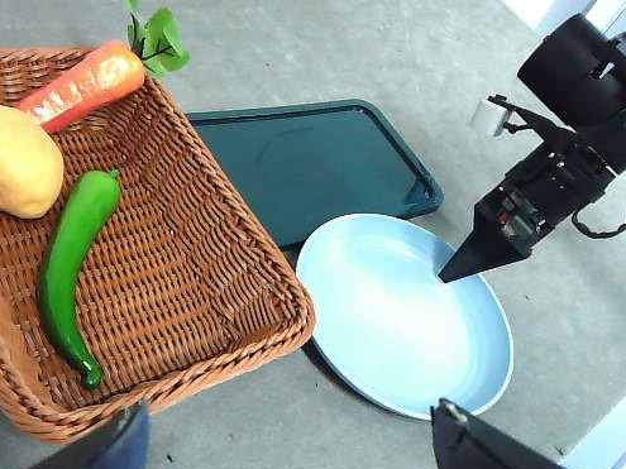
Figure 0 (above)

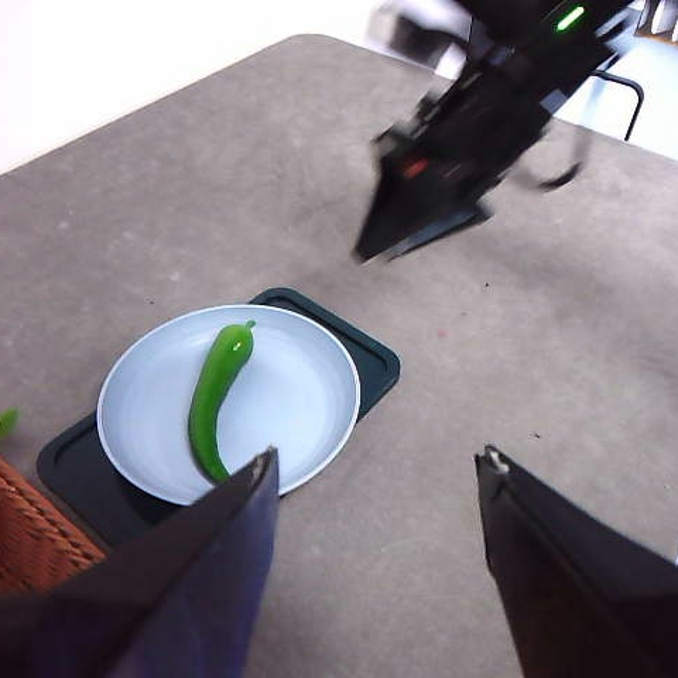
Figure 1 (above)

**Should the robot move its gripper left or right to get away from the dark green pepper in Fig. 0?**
Right

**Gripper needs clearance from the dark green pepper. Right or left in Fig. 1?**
Right

